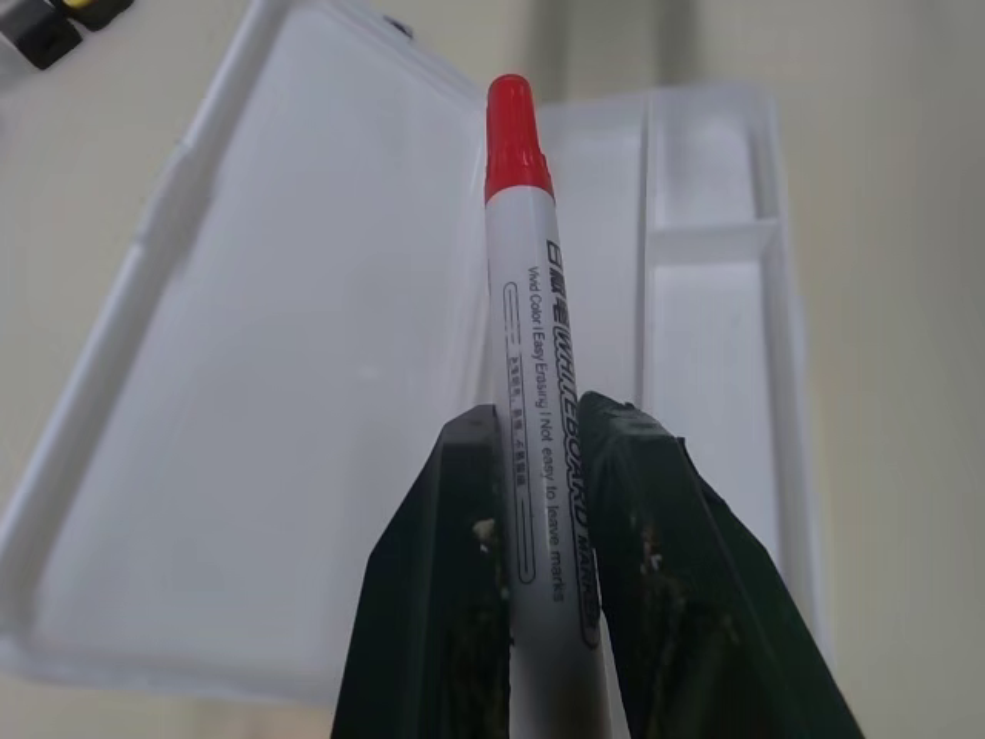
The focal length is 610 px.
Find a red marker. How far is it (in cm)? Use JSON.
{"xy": [556, 665], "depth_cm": 7.4}
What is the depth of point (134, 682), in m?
0.116
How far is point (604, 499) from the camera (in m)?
0.076
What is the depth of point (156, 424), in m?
0.132
